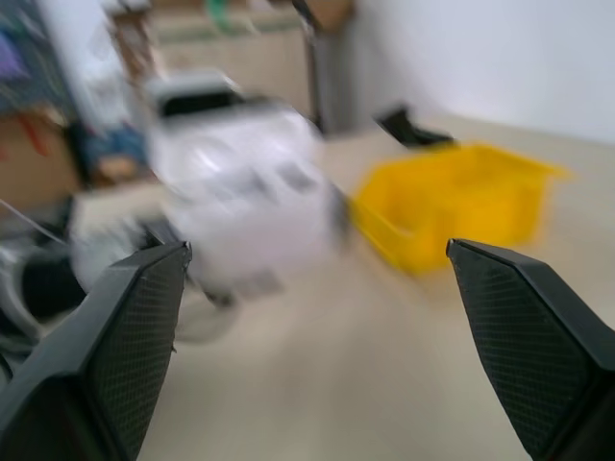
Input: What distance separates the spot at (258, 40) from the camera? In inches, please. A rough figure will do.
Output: It's roughly 37 in from the lens.
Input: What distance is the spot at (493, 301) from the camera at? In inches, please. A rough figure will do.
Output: Estimated at 3 in.
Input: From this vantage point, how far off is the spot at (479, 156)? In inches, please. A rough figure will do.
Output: Looks like 17 in.
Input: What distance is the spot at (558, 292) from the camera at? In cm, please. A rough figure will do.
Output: I'd estimate 7 cm.
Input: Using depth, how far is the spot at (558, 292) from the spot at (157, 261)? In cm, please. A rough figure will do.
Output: I'd say 8 cm.
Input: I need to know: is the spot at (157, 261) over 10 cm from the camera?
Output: no
